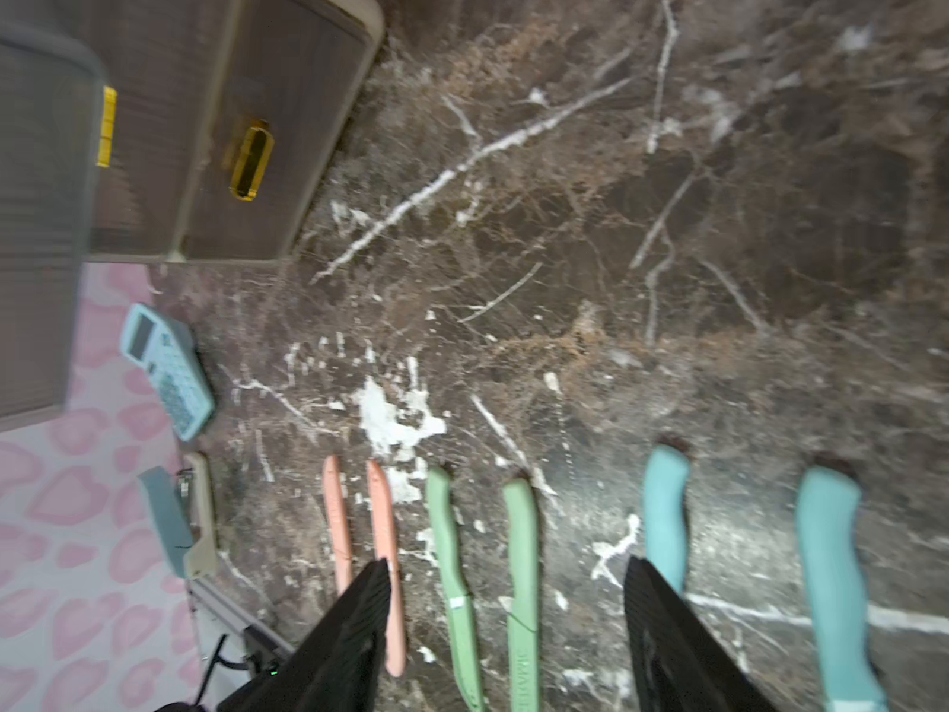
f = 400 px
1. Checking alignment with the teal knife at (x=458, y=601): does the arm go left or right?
Left
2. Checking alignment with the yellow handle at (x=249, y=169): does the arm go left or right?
Left
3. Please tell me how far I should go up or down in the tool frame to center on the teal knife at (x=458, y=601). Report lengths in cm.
Down by 17.8 cm
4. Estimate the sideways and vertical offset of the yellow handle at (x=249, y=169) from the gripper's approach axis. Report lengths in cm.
Left by 17.1 cm; up by 7.4 cm
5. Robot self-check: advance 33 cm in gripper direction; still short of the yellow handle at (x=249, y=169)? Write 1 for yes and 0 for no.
0
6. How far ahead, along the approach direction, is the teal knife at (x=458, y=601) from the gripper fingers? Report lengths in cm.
11.5 cm
